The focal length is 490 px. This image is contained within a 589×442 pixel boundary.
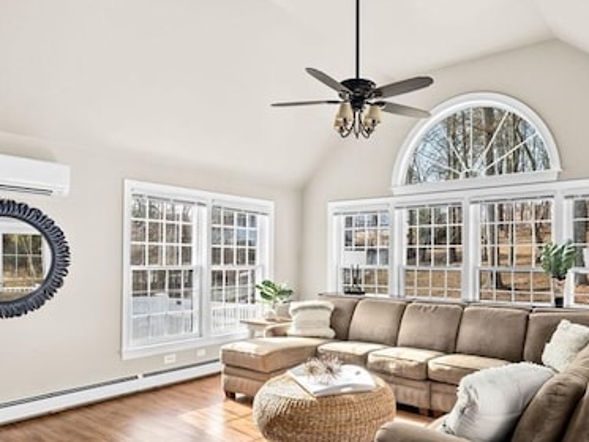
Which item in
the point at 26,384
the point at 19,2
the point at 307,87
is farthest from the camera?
the point at 307,87

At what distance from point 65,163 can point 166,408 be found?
2.48m

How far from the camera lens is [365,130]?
3.50m

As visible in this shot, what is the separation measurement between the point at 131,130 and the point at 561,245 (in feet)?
14.4

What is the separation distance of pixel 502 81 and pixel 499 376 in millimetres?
4117

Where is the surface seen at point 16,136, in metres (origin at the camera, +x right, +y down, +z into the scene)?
(-2.38, -0.72, 4.67)

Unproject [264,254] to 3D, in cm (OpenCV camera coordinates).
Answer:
(-39, 48, 692)

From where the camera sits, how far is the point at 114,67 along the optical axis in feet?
14.6

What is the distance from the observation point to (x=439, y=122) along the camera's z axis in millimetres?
5812

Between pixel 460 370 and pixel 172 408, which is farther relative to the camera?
pixel 172 408

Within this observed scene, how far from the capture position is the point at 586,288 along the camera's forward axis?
4577 millimetres

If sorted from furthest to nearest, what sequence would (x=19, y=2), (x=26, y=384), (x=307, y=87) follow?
(x=307, y=87), (x=26, y=384), (x=19, y=2)

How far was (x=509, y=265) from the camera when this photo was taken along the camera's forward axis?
5165 mm

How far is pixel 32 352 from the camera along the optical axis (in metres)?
4.63

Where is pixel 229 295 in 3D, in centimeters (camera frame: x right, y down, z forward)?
(-82, 99, 652)

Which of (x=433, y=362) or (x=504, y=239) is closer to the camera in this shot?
(x=433, y=362)

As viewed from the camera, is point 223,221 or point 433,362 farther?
point 223,221

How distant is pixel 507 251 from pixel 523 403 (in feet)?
11.3

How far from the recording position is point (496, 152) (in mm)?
5315

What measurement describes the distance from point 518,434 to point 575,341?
1847 mm

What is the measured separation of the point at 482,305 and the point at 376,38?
2.84 meters

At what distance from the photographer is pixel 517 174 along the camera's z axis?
506cm

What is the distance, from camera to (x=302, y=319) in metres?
5.41
